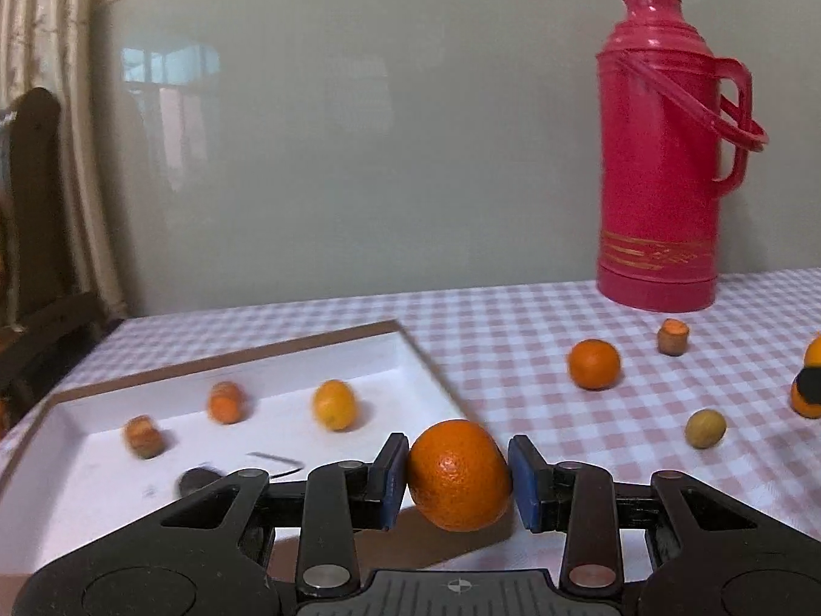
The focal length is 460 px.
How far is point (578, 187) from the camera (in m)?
0.56
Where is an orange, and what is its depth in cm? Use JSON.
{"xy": [460, 476], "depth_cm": 13.1}
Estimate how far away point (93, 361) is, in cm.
43.8
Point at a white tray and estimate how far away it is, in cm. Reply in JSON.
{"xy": [96, 500], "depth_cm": 22.6}
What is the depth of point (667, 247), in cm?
44.7
